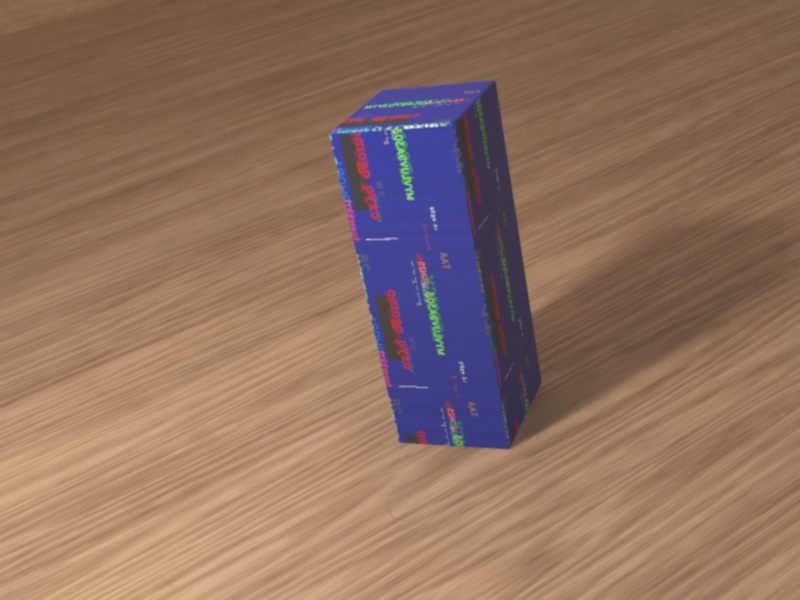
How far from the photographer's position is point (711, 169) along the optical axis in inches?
36.34

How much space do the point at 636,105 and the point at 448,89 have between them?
1.955 feet

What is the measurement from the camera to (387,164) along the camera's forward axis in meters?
0.544

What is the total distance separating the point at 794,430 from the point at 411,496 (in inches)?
8.17

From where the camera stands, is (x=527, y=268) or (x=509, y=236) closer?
(x=509, y=236)

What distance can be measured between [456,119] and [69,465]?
1.125 feet

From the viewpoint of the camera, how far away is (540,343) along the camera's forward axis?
70.5cm

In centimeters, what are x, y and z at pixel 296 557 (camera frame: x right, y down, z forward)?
(-5.3, 13.3, 55.2)

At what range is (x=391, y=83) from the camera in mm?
1407

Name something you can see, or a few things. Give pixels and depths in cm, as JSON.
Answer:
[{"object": "box", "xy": [441, 261], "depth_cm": 55.9}]

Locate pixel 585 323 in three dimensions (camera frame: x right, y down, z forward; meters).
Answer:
(0.125, 0.016, 0.718)

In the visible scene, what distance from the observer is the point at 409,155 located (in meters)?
0.537

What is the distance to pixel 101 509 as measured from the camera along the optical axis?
0.626 m

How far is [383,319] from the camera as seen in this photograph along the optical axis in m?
0.591

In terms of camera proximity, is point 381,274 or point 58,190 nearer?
point 381,274

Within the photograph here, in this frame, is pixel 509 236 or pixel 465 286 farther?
pixel 509 236

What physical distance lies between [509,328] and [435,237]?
8.0 centimetres

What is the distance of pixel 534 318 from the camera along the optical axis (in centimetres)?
73.8
